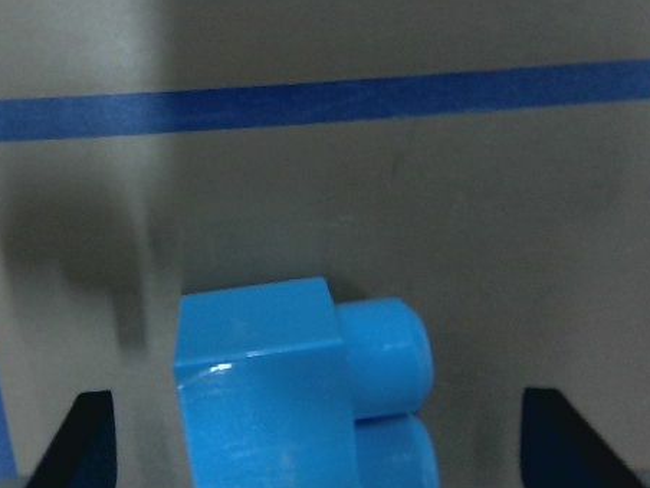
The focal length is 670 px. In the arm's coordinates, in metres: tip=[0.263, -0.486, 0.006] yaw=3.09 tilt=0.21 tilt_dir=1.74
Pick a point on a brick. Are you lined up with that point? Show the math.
Brick: pixel (288, 386)
Going straight down, the gripper lands at: (321, 398)
Error right in the image ~ -0.009 m
Error up in the image ~ 0.021 m
Image right, in the arm's axes = (cos(yaw), sin(yaw)) = (cos(3.09), sin(3.09)) = (-0.999, 0.052)
Image up, in the arm's axes = (-sin(yaw), cos(yaw)) = (-0.052, -0.999)
Move = error right * image right + error up * image up = -0.009 * (-0.999, 0.052) + 0.021 * (-0.052, -0.999) = (0.008, -0.021) m
Target = tip + move = (0.263, -0.486) + (0.008, -0.021) = (0.271, -0.507) m
Distance to move = sqrt(0.008**2 + (-0.021)**2) = 0.022 m
Lined up (within 0.02 m)? 0.022 >= 0.02, so no
